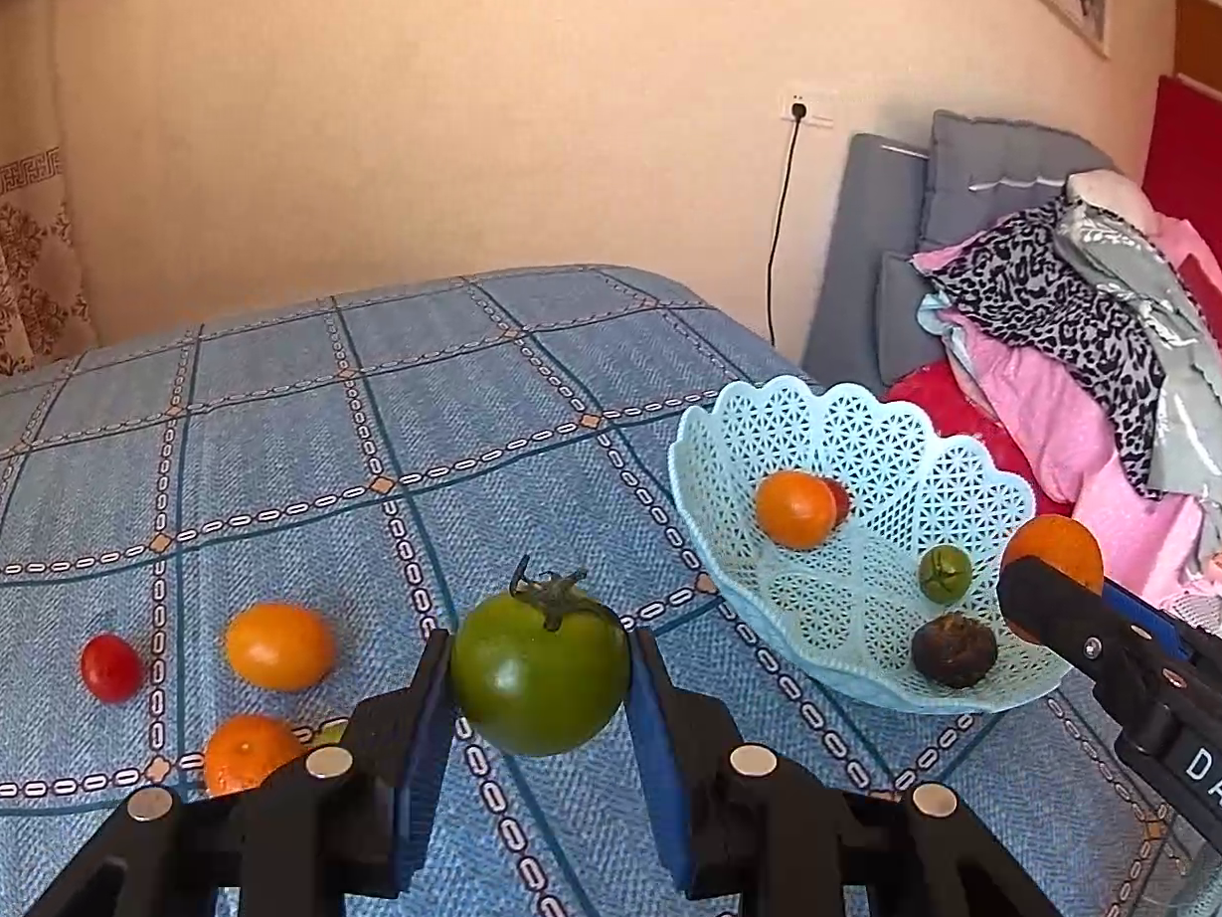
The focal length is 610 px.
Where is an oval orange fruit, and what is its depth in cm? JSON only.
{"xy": [278, 647], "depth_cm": 21.1}
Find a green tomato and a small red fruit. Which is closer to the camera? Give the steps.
Green tomato: pixel (538, 687), depth ~ 10.2 cm
Small red fruit: pixel (112, 669), depth ~ 19.9 cm
Compare the depths: 10.2 < 19.9
Closer: green tomato
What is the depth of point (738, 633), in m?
0.254
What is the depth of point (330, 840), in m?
0.067
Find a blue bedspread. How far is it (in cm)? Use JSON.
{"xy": [367, 458], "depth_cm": 33.4}
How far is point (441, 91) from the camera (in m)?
0.909
